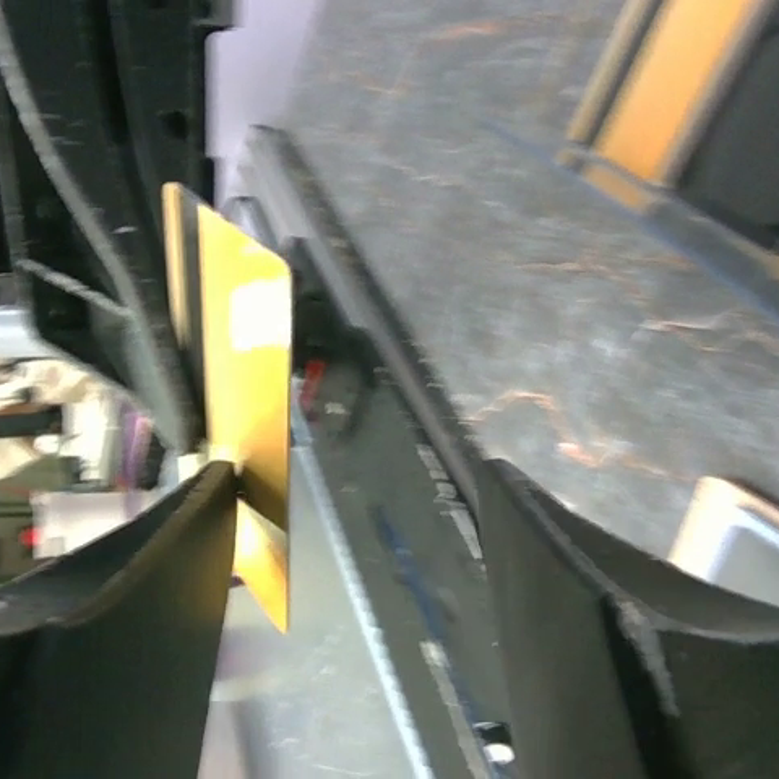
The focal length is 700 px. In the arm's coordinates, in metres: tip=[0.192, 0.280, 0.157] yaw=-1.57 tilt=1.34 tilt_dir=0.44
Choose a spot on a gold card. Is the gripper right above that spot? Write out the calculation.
Gold card: pixel (228, 276)
Going straight down, the gripper lands at: (775, 489)
Gap right in the image ≈ 0.010 m (measured parallel to the ground, though from here the point appears left of the landing spot)
Gap up in the image ≈ 0.035 m
Image right, in the arm's axes = (cos(yaw), sin(yaw)) = (cos(-1.57), sin(-1.57)) = (0.001, -1.000)
Image up, in the arm's axes = (-sin(yaw), cos(yaw)) = (1.000, 0.001)
Move = gap right × image right + gap up × image up = 0.010 × (0.001, -1.000) + 0.035 × (1.000, 0.001) = (0.035, -0.010) m
New position = tip + move = (0.192, 0.280) + (0.035, -0.010) = (0.227, 0.270) m
Length of the move = √(0.035² + (-0.010)²) = 0.036 m
Lined up (within 0.02 m)? 0.036 ≥ 0.02, so no
